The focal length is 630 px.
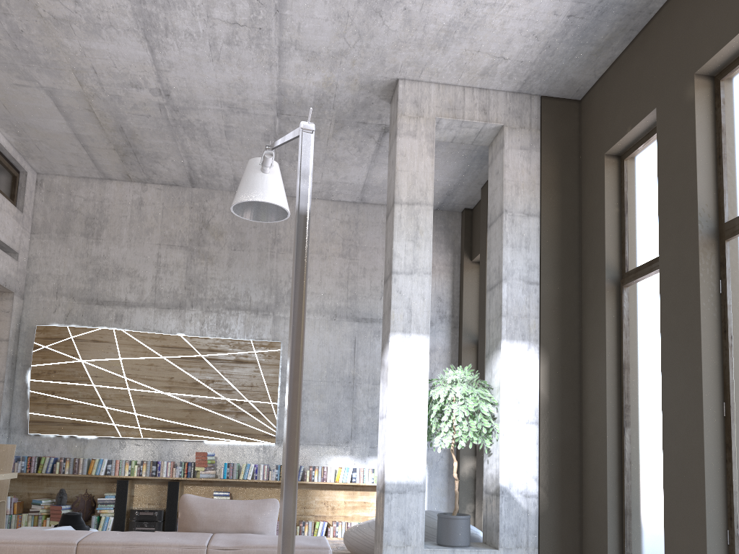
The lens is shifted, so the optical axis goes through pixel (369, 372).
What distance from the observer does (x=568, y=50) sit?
602 centimetres

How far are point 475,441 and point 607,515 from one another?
137 cm

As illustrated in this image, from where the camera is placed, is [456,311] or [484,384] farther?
[456,311]

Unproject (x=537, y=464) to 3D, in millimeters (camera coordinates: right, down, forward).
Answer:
(1671, 916, 6304)

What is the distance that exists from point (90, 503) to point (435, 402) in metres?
5.29

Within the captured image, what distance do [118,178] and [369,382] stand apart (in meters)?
4.79

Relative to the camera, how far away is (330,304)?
968 cm

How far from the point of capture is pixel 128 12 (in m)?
5.72

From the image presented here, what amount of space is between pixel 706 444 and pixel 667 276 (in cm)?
140

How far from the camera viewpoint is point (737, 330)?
4.56 m

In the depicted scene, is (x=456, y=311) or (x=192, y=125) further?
(x=456, y=311)

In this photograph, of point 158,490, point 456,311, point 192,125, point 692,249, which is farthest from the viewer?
point 456,311

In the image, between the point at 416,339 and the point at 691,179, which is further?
the point at 416,339

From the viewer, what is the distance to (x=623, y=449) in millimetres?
5853

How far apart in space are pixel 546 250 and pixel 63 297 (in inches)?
266

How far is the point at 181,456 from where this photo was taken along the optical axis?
29.9 ft

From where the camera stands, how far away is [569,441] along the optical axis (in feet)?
20.9

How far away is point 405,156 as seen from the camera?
6489 mm

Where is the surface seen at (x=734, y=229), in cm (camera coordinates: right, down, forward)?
(265, -104, 460)

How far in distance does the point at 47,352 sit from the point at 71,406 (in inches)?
31.9

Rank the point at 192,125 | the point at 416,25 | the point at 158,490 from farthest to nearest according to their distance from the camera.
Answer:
the point at 158,490 > the point at 192,125 > the point at 416,25

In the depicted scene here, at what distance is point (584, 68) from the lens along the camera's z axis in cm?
629

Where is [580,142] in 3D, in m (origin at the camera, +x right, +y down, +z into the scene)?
(2.26, -2.46, 6.78)
